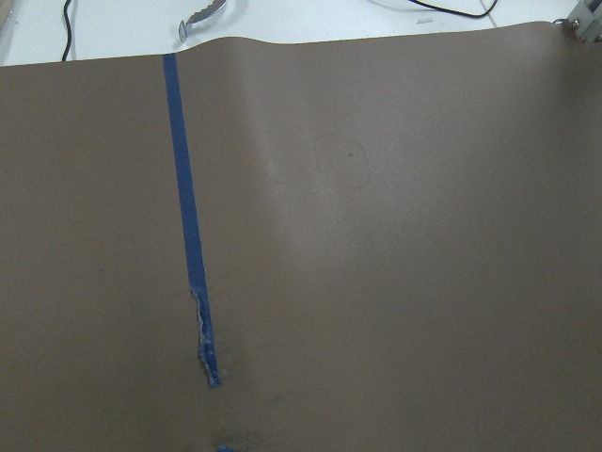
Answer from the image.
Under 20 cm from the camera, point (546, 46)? No.
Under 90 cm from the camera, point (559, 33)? Yes.
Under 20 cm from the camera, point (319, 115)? No.
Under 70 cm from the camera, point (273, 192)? Yes.
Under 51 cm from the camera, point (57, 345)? Yes.
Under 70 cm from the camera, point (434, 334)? Yes.
